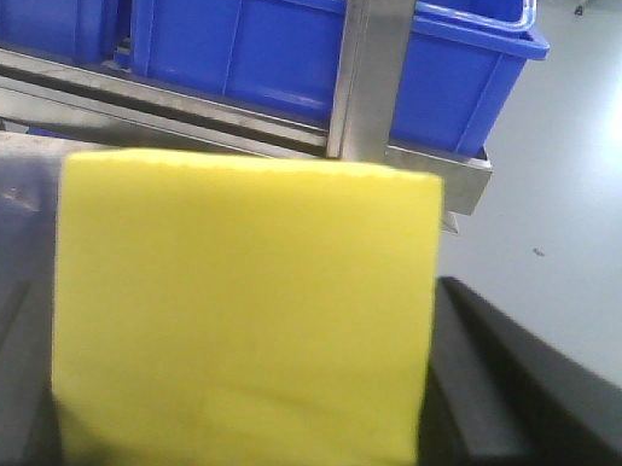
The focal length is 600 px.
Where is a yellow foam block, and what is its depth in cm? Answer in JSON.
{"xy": [244, 298], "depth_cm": 8.4}
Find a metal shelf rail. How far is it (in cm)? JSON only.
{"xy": [105, 104], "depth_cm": 70.7}
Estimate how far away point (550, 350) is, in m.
0.089
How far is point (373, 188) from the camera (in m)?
0.081
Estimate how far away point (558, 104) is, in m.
2.538
